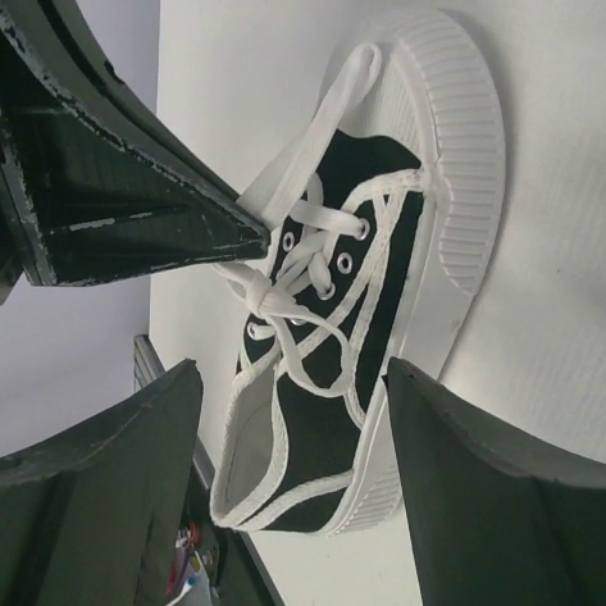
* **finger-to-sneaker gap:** 76 mm
